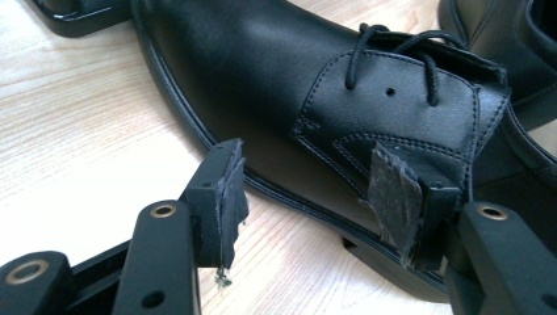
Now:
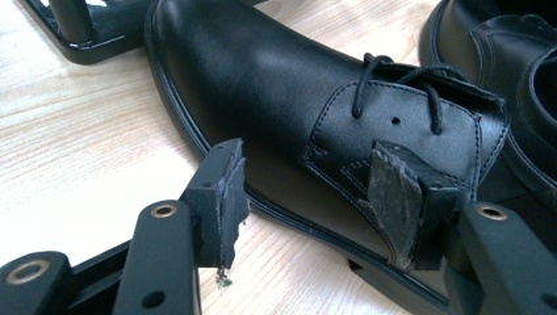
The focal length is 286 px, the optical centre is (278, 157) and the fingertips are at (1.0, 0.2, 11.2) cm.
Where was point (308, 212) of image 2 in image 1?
[301, 188]
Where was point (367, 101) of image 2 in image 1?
[361, 72]
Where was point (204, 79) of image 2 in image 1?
[193, 51]
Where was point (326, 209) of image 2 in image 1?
[319, 185]
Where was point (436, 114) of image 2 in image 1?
[433, 85]
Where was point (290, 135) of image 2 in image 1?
[282, 108]
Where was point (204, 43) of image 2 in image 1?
[192, 13]
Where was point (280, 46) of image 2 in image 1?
[272, 16]
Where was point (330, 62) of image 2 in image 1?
[323, 32]
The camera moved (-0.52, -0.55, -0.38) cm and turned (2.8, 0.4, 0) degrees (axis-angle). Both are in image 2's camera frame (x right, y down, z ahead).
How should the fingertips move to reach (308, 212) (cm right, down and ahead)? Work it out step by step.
In image 1: (301, 188)
Lens distortion: small, but the parallax is too slight for a reliable depth
Depth by eye ~ 15.4 cm
Right of the camera = (x - centre x) * depth / focal length = (308 - 278) * 15.4 / 286 = 1.6 cm
Down from the camera = (y - centre y) * depth / focal length = (212 - 157) * 15.4 / 286 = 3.0 cm
From the fingertips = (right, down, depth) - fingertips = (1.6, 3.0, 15.4) - (1.0, 0.2, 11.2) = (0.6, 2.8, 4.2) cm
Would the fingertips close on that exact spot? no
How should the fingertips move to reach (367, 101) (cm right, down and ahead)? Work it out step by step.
In image 1: (361, 72)
Lens distortion: small
Without the rotation = (361, 72) rotated by (-2.8, -0.4, 0) degrees = (358, 87)
Shift in y = 87 - 101 = -14 px
Pixels from centre = 87 - 157 = -70 px
Depth = (focal length * move down - pixels from centre * move ahead) / shift = (286 * (-0.55) - (-70) * (-0.38)) / (-14) = (-157.3 - 26.6) / (-14) = -183.9 / (-14) = 13.1 cm
Right of the camera = (x - centre x) * depth / focal length = (367 - 278) * 13.1 / 286 = 4.1 cm
Down from the camera = (y - centre y) * depth / focal length = (101 - 157) * 13.1 / 286 = -2.6 cm
From the fingertips = (right, down, depth) - fingertips = (4.1, -2.6, 13.1) - (1.0, 0.2, 11.2) = (3.1, -2.8, 1.9) cm
Would the fingertips close on that exact spot? no
